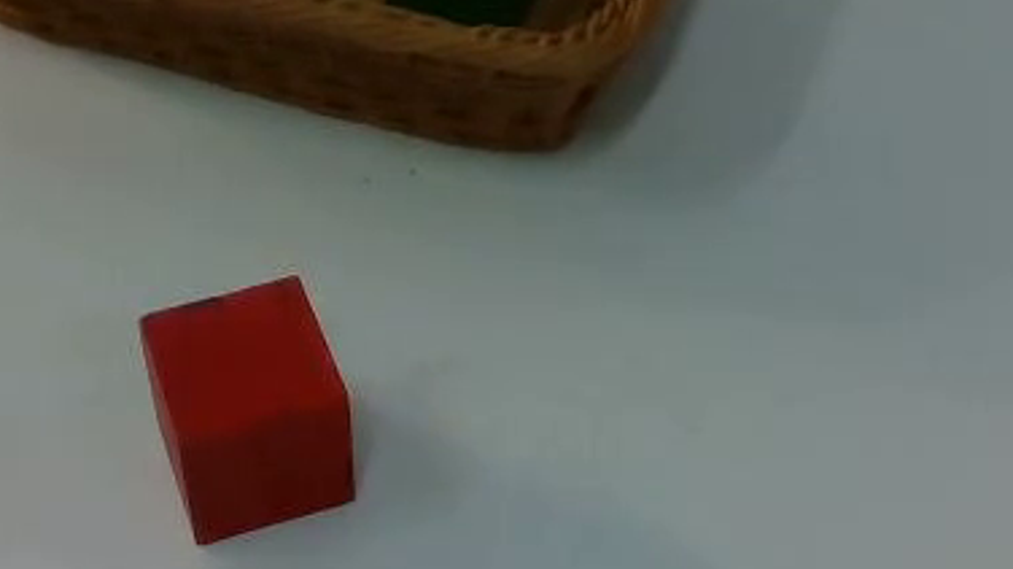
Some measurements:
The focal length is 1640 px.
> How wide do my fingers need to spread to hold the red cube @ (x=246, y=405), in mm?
Approx. 51 millimeters.
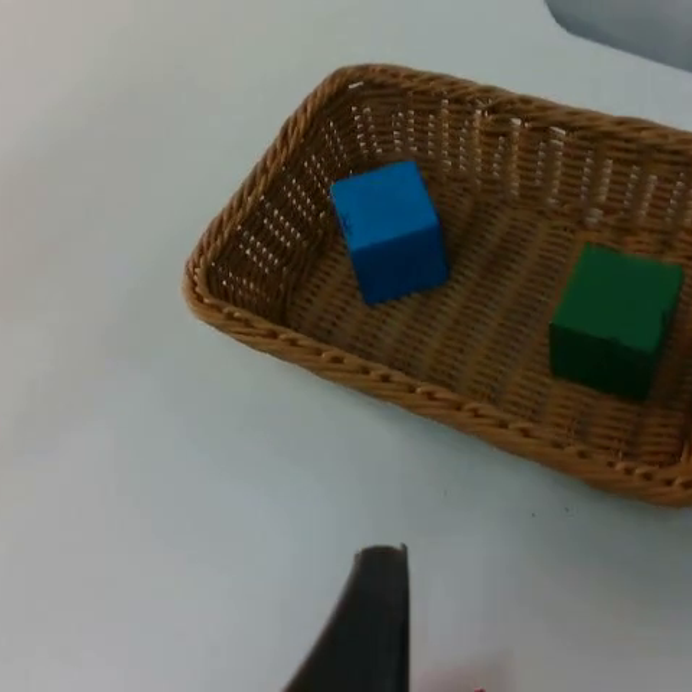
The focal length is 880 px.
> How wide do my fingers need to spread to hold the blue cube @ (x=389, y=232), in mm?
Approx. 49 millimeters.
